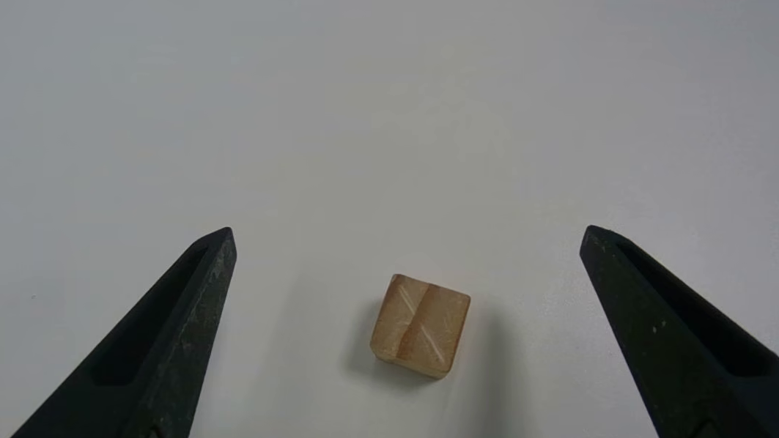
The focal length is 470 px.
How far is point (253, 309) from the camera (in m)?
0.180
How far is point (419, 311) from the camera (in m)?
0.146
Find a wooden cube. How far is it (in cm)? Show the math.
Pixel: (421, 316)
Opposite edges: (407, 367), (432, 284)
Apparent size = √((432 − 407)² + (367 − 284)²) = 87 px
True size ≈ 2.6 cm
Depth = focal length × true size ÷ apparent size = 470 × 2.6 ÷ 87 = 14.0 cm
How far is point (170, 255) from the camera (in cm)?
19.1
